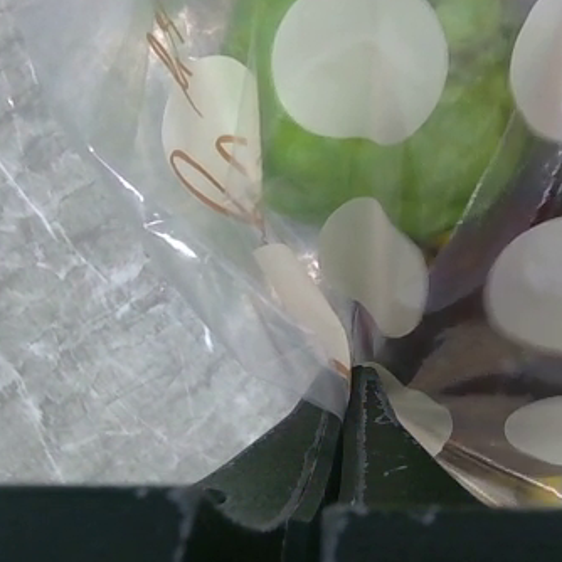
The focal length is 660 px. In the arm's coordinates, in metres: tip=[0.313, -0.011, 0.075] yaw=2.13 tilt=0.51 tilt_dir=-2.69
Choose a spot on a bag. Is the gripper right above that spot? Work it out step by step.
Bag: at (559, 159)
Going straight down, the gripper lands at: (352, 281)
Gap right in the picture ≈ 0.042 m
Gap up in the picture ≈ 0.049 m
Picture right, in the arm's axes = (cos(yaw), sin(yaw)) = (cos(2.13), sin(2.13)) = (-0.531, 0.848)
Picture up, in the arm's axes = (-sin(yaw), cos(yaw)) = (-0.848, -0.531)
Move = gap right · picture right + gap up · picture up = 0.042 · (-0.531, 0.848) + 0.049 · (-0.848, -0.531) = (-0.064, 0.010) m
New position = tip + move = (0.313, -0.011) + (-0.064, 0.010) = (0.249, -0.001) m
Distance to move = √((-0.064)² + 0.010²) = 0.065 m
Lined up (within 0.02 m)? 0.065 ≥ 0.02, so no
